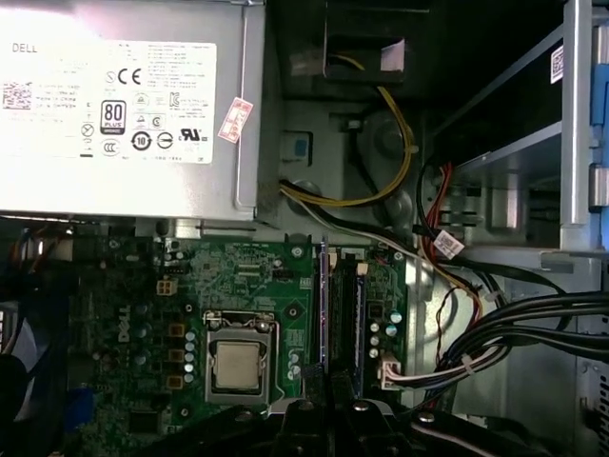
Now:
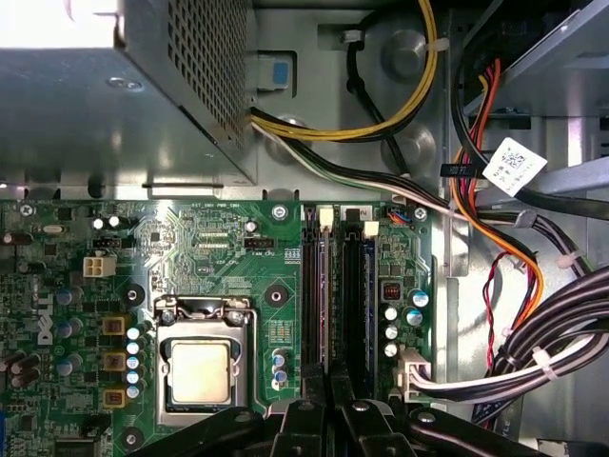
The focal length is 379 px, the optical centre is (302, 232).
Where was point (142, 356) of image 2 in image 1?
[194, 352]
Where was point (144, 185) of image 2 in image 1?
[197, 226]
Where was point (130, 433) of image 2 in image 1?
[184, 407]
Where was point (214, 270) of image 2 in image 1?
[249, 292]
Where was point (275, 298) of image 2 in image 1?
[292, 313]
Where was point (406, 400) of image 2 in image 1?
[382, 388]
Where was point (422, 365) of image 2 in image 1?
[394, 363]
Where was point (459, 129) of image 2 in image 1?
[419, 211]
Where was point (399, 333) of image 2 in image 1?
[380, 341]
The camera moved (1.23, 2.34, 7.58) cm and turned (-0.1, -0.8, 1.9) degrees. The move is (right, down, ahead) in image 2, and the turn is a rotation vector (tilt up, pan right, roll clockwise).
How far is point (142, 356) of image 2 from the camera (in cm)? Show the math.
In image 1: (194, 352)
Lens distortion: small
Without the rotation = (194, 352) rotated by (0.1, 0.8, -1.9) degrees = (204, 354)
Parallax in x = 204 − 142 = 62 px
Pixels from centre = 204 − 302 = -98 px
Depth = (focal length × move right − pixels from centre × move ahead) ÷ parallax = (379 × 1.23 − (-98) × 7.58) ÷ 62 = (466.17 − (-742.84)) ÷ 62 = 1209.01 ÷ 62 = 19.5 cm
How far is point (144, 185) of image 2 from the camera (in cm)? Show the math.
In image 1: (197, 226)
Lens distortion: small
Without the rotation = (197, 226) rotated by (0.1, 0.8, -1.9) degrees = (203, 229)
Parallax in x = 203 − 144 = 59 px
Pixels from centre = 203 − 302 = -99 px
Depth = (focal length × move right − pixels from centre × move ahead) ÷ parallax = (379 × 1.23 − (-99) × 7.58) ÷ 59 = (466.17 − (-750.42)) ÷ 59 = 1216.59 ÷ 59 = 20.6 cm
